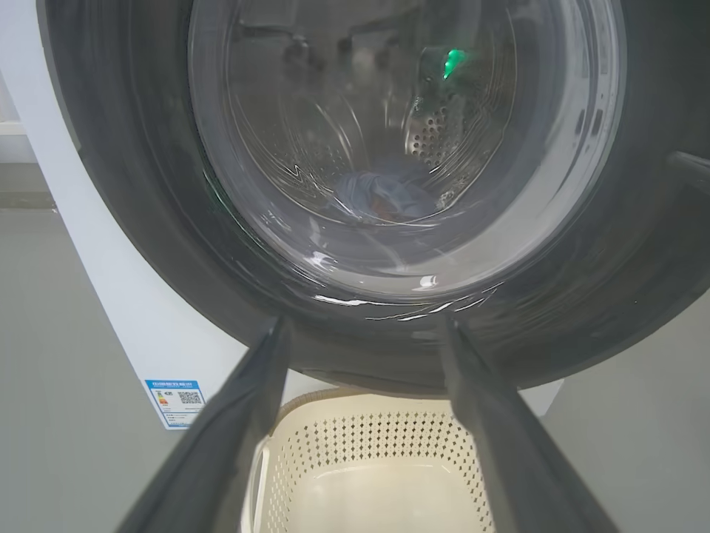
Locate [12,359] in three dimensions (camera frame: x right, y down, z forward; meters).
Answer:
(-0.577, 0.157, 0.613)

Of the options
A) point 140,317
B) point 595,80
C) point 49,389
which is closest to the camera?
point 595,80

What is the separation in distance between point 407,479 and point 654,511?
31.9 cm

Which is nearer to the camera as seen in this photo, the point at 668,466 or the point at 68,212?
the point at 68,212

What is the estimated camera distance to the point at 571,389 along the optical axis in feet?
1.92

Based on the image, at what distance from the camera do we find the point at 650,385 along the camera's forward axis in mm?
593

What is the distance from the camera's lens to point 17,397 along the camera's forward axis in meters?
0.56

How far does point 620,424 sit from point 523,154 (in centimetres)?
48.2

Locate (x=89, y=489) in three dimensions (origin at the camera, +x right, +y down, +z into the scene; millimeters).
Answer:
(-333, 281, 457)

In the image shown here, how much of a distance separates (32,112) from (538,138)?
0.42m

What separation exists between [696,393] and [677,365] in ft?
0.22

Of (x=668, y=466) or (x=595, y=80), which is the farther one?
(x=668, y=466)

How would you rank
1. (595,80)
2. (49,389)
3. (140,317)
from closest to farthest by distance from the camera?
(595,80)
(140,317)
(49,389)

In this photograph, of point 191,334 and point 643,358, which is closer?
point 191,334

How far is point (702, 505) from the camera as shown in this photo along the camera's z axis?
428 mm

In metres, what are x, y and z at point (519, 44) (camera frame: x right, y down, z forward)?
(0.135, -0.183, 0.280)

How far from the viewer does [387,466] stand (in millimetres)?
485

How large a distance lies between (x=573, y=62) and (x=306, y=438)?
479 mm

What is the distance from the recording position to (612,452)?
1.615 feet

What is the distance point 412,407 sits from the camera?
45.1 centimetres

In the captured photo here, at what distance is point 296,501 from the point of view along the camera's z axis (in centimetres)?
44.4

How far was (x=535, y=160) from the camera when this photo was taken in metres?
0.32

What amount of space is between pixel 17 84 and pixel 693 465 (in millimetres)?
873
